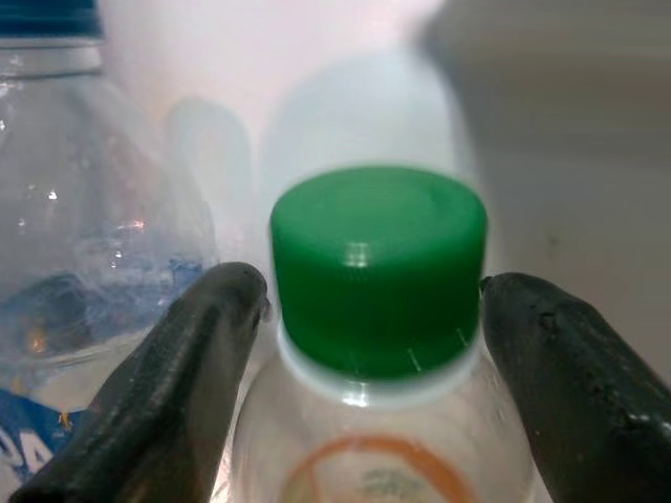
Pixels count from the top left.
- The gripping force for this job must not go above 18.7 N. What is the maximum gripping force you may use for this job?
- 18.7 N.
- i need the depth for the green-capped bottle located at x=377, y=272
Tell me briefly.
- 5.8cm or so.
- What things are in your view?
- Two bottles with coloured caps and two dark gripper fingers.
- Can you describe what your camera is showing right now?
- A close-up of a bottle with a green cap between two dark gripper fingers, with another clear bottle on the left and a pale, blurry background.
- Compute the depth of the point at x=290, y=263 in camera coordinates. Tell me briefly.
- 6.3cm, roughly.
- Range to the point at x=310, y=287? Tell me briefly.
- Roughly 6.2cm.
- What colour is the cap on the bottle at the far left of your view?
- Dark blue.
